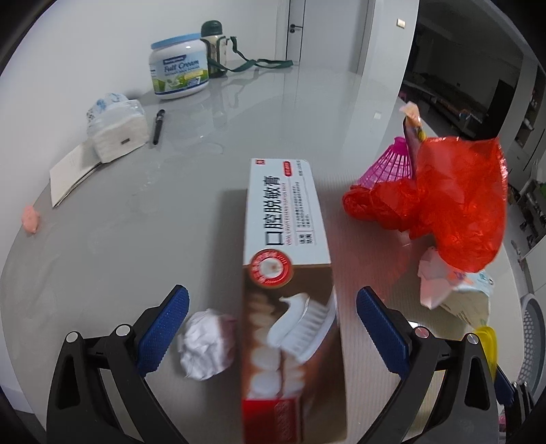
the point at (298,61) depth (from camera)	69.7 inches
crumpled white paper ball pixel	(205,345)
